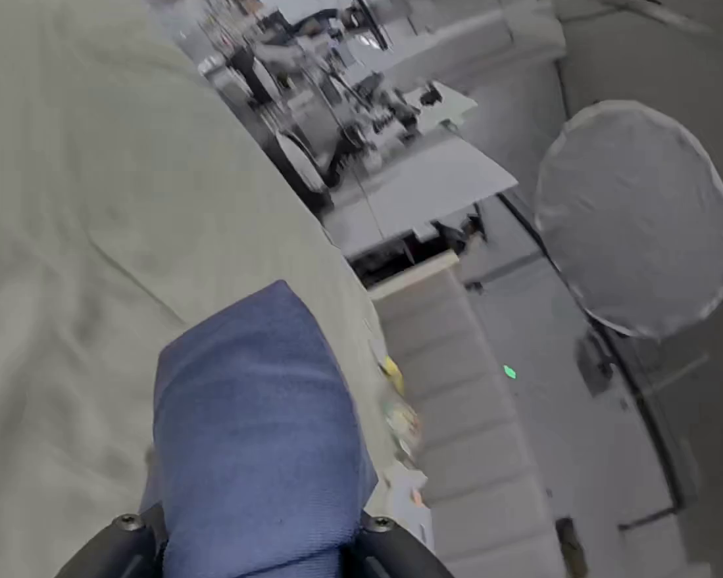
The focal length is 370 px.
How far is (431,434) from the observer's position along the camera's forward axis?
1.061 m

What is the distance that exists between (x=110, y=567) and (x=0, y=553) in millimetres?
138

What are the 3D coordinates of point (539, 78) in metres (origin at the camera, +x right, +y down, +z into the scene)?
(3.361, -3.713, 5.716)

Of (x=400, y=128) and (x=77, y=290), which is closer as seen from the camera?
(x=77, y=290)

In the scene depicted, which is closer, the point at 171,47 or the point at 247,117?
the point at 171,47

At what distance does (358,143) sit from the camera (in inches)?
106.17

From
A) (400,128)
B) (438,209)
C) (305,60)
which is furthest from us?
(305,60)

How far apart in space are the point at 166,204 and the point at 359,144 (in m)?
2.517

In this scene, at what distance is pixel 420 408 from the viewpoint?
1.125 m

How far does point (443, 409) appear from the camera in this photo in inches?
43.13

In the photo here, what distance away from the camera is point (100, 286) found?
24.4 cm

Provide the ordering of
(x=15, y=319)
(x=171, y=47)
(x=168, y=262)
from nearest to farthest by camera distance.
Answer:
(x=15, y=319), (x=168, y=262), (x=171, y=47)

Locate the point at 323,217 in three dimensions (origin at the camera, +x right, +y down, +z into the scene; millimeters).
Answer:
(-373, -736, 3845)

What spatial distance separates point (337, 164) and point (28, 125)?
2.821 metres

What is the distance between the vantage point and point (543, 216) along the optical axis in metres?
1.452

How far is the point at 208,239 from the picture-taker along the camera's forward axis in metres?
0.457

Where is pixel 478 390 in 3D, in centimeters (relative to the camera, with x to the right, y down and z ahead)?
(36.5, 29.2, 109.0)

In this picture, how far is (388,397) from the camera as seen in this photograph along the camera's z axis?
3.445ft

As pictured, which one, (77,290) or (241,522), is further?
(77,290)

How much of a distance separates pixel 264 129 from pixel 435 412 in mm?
3340

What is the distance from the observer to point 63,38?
1.001 ft

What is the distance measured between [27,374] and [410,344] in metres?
1.197

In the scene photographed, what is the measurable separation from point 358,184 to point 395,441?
3404 mm
